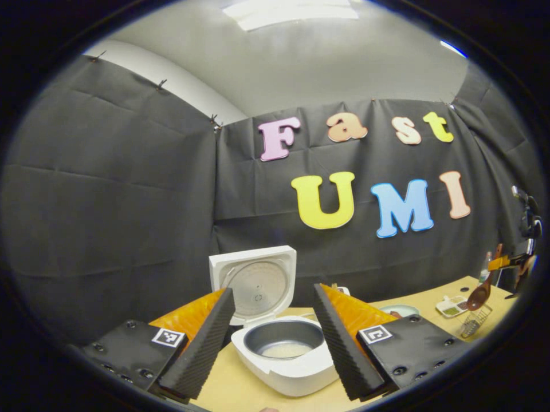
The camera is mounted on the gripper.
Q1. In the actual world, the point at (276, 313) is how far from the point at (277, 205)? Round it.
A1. 66 cm.

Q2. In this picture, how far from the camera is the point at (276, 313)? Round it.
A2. 50 cm.

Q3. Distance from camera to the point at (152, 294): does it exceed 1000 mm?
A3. No.

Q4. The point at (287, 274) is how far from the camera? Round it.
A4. 51 cm.

